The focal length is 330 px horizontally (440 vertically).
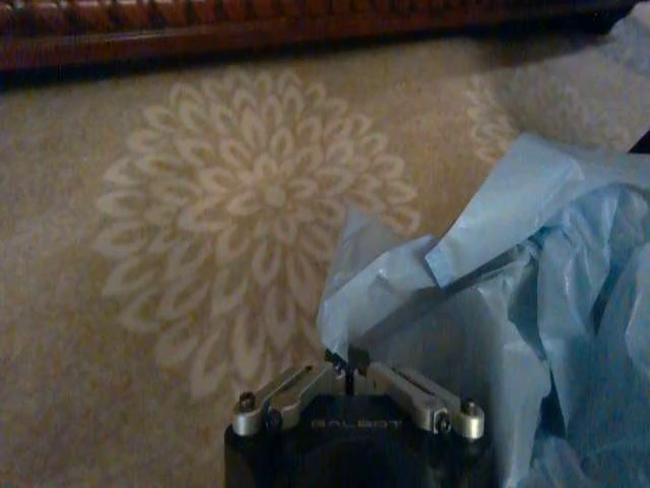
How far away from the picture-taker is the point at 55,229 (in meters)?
0.390

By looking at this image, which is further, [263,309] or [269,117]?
[269,117]

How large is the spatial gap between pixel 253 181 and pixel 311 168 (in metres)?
0.091

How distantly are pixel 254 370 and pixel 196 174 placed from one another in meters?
0.228

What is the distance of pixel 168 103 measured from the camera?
1.660 feet

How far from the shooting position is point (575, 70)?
2.779ft

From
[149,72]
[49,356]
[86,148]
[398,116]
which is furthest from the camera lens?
[398,116]

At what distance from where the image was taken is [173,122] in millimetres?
493

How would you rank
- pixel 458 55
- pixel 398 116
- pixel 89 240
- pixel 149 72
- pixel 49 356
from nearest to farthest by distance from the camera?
1. pixel 49 356
2. pixel 89 240
3. pixel 149 72
4. pixel 398 116
5. pixel 458 55

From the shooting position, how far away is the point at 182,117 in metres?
0.500

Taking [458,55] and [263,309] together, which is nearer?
[263,309]

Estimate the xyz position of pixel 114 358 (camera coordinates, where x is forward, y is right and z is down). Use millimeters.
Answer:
(344, -226, 87)

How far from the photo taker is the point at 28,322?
0.343m

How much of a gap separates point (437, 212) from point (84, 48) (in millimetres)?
504

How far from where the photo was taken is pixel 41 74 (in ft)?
1.561

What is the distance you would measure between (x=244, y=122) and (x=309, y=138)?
4.11 inches

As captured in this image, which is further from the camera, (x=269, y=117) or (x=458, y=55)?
(x=458, y=55)

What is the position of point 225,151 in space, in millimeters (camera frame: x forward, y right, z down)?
(490, -154, -107)

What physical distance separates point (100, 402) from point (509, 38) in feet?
3.305

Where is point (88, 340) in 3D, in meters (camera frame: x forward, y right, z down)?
(0.346, -0.255, 0.073)

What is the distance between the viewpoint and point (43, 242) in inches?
14.98

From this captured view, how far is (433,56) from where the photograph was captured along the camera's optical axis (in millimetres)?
729

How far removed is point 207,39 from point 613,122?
2.938 feet
